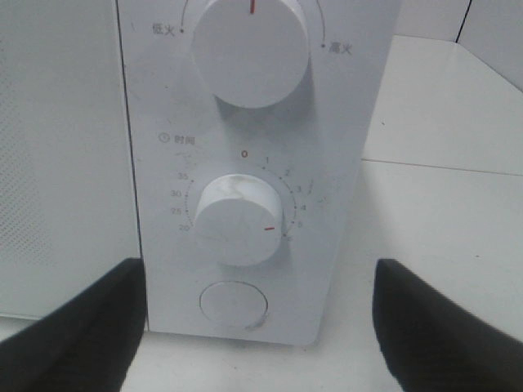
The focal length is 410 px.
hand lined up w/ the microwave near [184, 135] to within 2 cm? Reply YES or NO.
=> NO
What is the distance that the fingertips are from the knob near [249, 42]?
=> 7.4 cm
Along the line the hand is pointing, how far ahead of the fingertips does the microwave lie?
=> 5.8 cm
